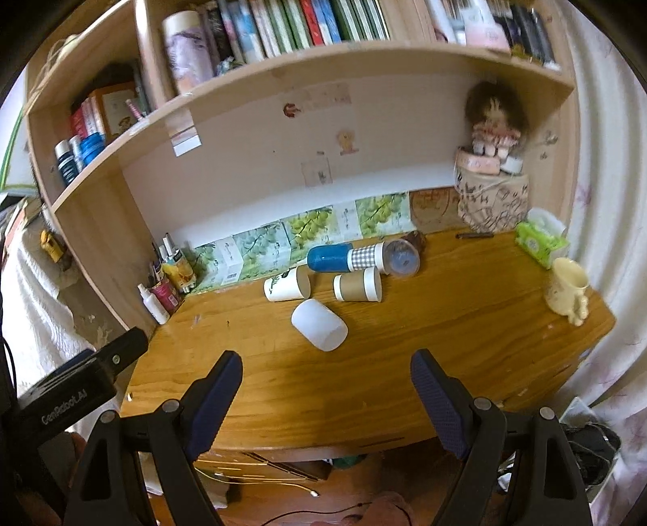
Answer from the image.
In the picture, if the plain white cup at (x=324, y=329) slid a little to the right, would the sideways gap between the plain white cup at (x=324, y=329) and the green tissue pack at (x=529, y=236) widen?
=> no
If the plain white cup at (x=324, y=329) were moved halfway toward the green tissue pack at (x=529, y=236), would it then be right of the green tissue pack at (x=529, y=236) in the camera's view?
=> no
